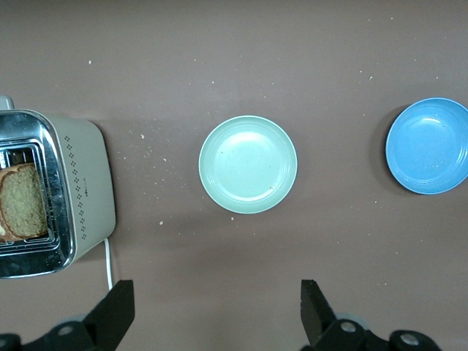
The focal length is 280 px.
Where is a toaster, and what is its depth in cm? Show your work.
Pixel: (66, 148)
Opposite edges: (57, 115), (57, 270)
Span in pixels = 270 - 115 = 155 px
Actual span ~ 23.8 cm
Distance from the camera = focal length * actual span / span in pixels = 280 * 23.8 / 155 = 43.0 cm
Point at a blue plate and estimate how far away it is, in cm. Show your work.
Pixel: (428, 135)
Opposite edges: (427, 99), (427, 194)
Span in pixels = 194 - 99 = 95 px
Actual span ~ 19.6 cm
Distance from the camera = focal length * actual span / span in pixels = 280 * 19.6 / 95 = 57.8 cm
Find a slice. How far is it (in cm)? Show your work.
Pixel: (23, 221)
Opposite edges: (23, 164), (23, 239)
Span in pixels = 239 - 164 = 75 px
Actual span ~ 11.0 cm
Distance from the camera = focal length * actual span / span in pixels = 280 * 11.0 / 75 = 41.1 cm
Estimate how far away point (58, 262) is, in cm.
42.5
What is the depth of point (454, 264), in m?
0.63
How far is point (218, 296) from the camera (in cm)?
62.7
